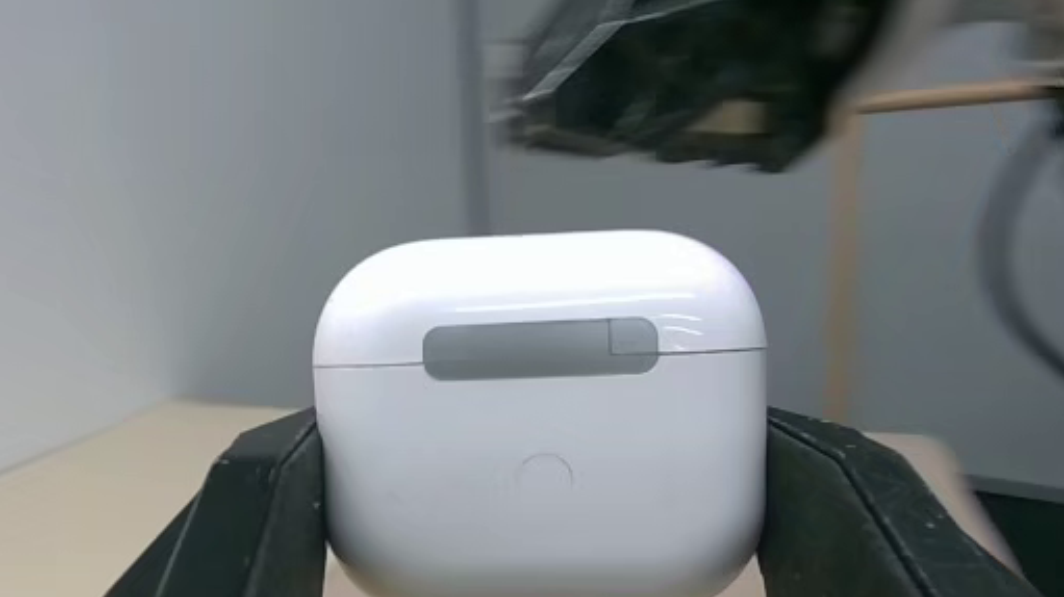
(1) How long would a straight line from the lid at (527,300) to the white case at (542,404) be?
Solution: roughly 1.1 cm
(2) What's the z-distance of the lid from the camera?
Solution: roughly 8.6 cm
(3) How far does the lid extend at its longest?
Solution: roughly 4.5 cm
